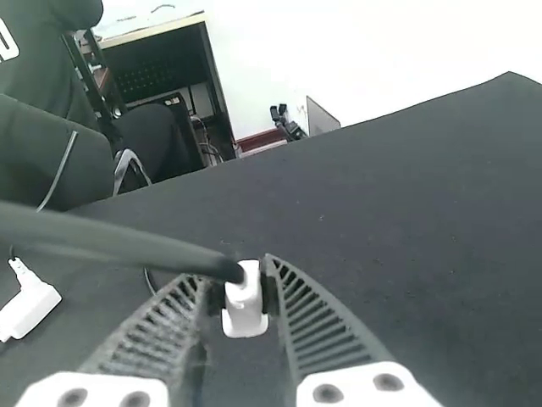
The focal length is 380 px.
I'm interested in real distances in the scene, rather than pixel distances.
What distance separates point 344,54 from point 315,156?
0.703 meters

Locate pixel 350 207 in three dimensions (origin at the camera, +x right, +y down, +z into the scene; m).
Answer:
(0.079, 0.009, 0.363)

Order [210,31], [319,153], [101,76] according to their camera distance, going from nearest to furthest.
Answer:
[319,153] < [101,76] < [210,31]

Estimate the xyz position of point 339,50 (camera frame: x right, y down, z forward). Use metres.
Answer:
(0.200, -0.406, 1.060)

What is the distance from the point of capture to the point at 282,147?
1.523 feet

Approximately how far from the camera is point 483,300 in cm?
26.8

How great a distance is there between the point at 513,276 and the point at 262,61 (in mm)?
1419

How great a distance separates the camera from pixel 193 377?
0.293 ft

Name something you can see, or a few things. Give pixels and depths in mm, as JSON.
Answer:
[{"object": "small white two-prong plug", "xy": [244, 316], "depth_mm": 120}]

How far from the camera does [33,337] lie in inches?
12.93

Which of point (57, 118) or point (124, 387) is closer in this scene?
point (124, 387)

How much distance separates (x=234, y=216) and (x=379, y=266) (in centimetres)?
15.2

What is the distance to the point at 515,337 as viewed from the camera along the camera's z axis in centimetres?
24.5

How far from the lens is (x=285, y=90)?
1617 millimetres

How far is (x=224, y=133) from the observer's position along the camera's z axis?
5.842 ft

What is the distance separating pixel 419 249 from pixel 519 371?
4.19 inches

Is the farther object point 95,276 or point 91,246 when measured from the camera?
point 95,276

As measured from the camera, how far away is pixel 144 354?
85mm
